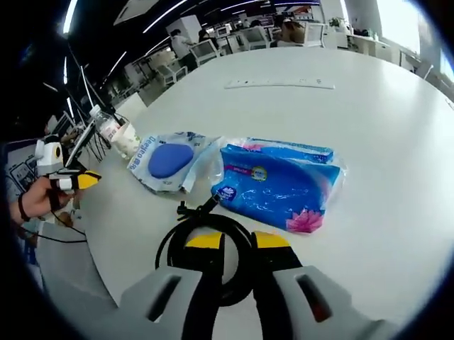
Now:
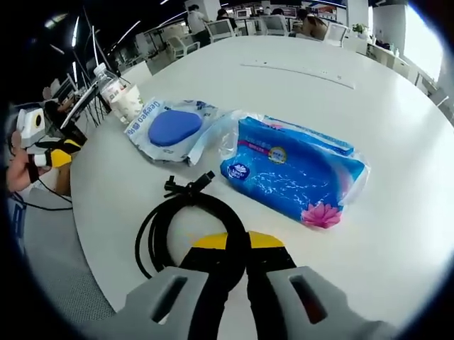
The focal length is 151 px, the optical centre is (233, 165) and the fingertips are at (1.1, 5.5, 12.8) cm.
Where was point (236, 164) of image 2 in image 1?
[224, 187]
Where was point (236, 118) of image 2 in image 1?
[219, 146]
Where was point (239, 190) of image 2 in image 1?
[230, 209]
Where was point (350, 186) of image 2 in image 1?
[329, 190]
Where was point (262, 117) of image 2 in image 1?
[244, 140]
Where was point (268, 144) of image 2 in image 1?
[249, 165]
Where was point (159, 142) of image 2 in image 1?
[158, 174]
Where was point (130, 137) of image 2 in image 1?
[132, 172]
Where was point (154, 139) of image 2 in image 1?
[154, 172]
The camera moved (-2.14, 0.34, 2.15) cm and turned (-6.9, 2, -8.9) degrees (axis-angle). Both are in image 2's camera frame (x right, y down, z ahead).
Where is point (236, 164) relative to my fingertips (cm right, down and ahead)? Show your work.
Match in image 1: (224, 187)
Lens distortion: small
With the camera's turn undone = (224, 187) rotated by (6.9, -2, 8.9) degrees = (217, 167)
Disparity in x = 217 - 236 = -19 px
Pixels from centre = 217 - 233 = -16 px
Depth = (focal length × move right - pixels from centre × move ahead) / disparity = (151 × (-2.14) - (-16) × 2.15) / (-19) = (-323.14 - (-34.4)) / (-19) = -288.74 / (-19) = 15.2 cm
Right of the camera = (x - centre x) × depth / focal length = (236 - 233) × 15.2 / 151 = 0.3 cm
Down from the camera = (y - centre y) × depth / focal length = (164 - 165) × 15.2 / 151 = -0.1 cm
Offset = (right, down, depth) - fingertips = (0.3, -0.1, 15.2) - (1.1, 5.5, 12.8) = (-0.8, -5.6, 2.4) cm
Is that point where the fingertips would close? no
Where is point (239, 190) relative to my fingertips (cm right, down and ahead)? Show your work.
Match in image 1: (230, 209)
Lens distortion: small
With the camera's turn undone = (230, 209) rotated by (6.9, -2, 8.9) degrees = (220, 189)
Disparity in x = 220 - 239 = -19 px
Pixels from centre = 220 - 233 = -13 px
Depth = (focal length × move right - pixels from centre × move ahead) / disparity = (151 × (-2.14) - (-13) × 2.15) / (-19) = (-323.14 - (-27.95)) / (-19) = -295.19 / (-19) = 15.5 cm
Right of the camera = (x - centre x) × depth / focal length = (239 - 233) × 15.5 / 151 = 0.6 cm
Down from the camera = (y - centre y) × depth / focal length = (190 - 165) × 15.5 / 151 = 2.6 cm
Offset = (right, down, depth) - fingertips = (0.6, 2.6, 15.5) - (1.1, 5.5, 12.8) = (-0.5, -2.9, 2.7) cm
Is that point where the fingertips would close? no
